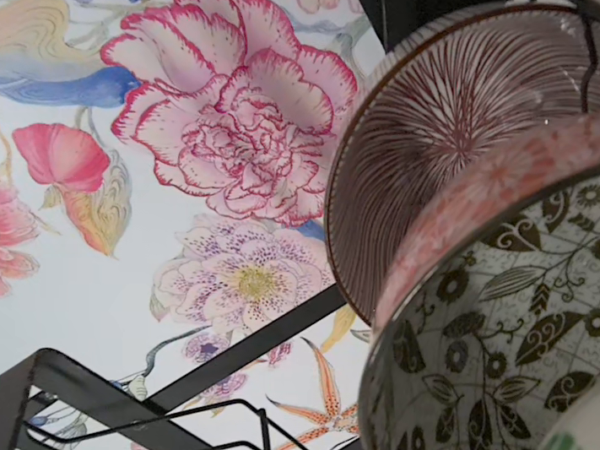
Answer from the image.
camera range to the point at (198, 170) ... 15.4 in
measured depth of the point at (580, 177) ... 3.3 in
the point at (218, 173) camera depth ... 15.5 in
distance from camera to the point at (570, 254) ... 6.1 in
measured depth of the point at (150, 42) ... 13.6 in
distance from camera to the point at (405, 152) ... 6.4 in
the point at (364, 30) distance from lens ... 13.8 in
